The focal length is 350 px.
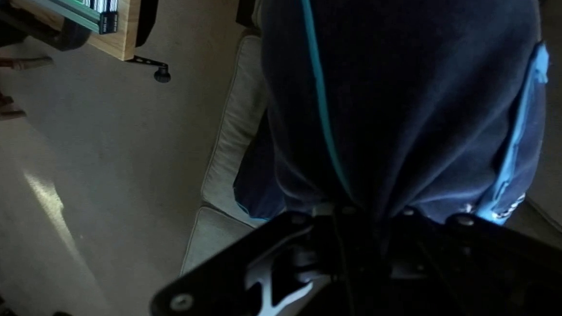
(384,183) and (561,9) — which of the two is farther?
(561,9)

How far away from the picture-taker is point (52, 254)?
257.3cm

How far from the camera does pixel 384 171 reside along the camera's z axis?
0.13m

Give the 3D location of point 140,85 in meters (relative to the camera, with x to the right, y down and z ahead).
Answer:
(-0.644, -0.332, 1.642)

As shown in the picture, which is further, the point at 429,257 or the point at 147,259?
the point at 147,259

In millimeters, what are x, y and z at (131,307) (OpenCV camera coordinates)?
(-1051, 1056, 2521)

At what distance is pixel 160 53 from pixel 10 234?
2120 mm

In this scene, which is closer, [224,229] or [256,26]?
[256,26]

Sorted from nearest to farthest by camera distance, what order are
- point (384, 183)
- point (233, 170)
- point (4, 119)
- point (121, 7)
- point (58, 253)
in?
point (384, 183), point (121, 7), point (233, 170), point (4, 119), point (58, 253)

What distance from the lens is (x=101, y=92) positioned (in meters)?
1.74

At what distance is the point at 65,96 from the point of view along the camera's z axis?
1840mm

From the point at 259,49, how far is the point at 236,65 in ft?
0.29

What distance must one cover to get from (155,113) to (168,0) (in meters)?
0.52

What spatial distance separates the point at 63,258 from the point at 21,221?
15.25 inches

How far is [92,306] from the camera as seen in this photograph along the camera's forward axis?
2.71 m

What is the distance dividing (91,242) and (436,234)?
2.63 meters

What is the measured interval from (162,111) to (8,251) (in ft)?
7.06

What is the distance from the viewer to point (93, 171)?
2.02m

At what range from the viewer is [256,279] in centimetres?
9.7

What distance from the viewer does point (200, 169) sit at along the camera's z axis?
1.74m

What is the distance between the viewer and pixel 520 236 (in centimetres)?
11.0

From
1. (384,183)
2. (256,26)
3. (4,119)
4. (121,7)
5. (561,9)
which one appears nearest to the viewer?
(384,183)

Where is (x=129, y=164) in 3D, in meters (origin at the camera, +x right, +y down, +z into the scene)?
(-0.801, 0.033, 1.893)
